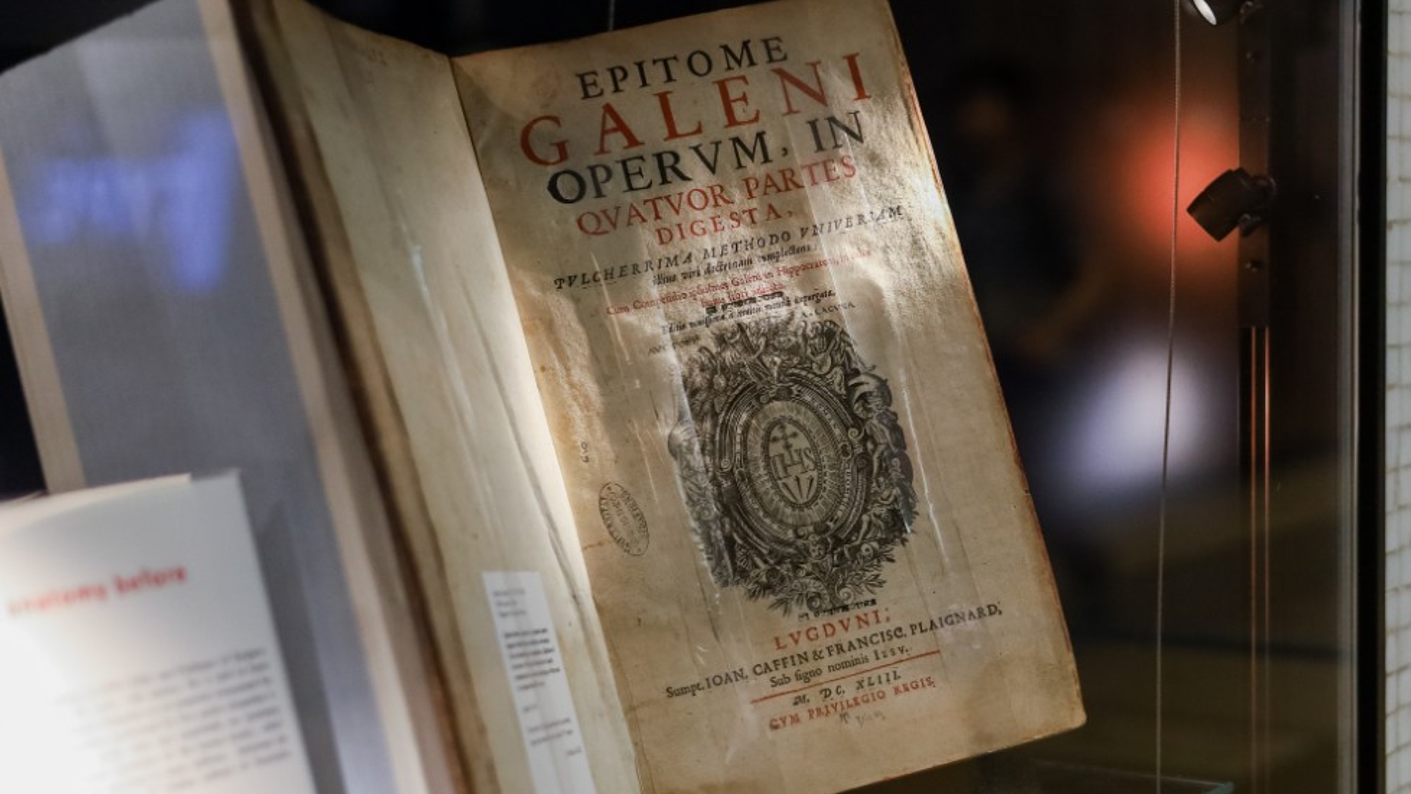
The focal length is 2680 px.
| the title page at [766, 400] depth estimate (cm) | 113 |
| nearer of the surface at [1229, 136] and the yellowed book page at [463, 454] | yellowed book page at [463, 454] |
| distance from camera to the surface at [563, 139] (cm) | 110 |
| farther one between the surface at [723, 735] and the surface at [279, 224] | surface at [723, 735] |
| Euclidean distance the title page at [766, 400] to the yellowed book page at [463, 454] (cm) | 17 |
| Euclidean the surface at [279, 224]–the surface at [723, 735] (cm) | 30 |
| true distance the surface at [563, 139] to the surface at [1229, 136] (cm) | 47 |
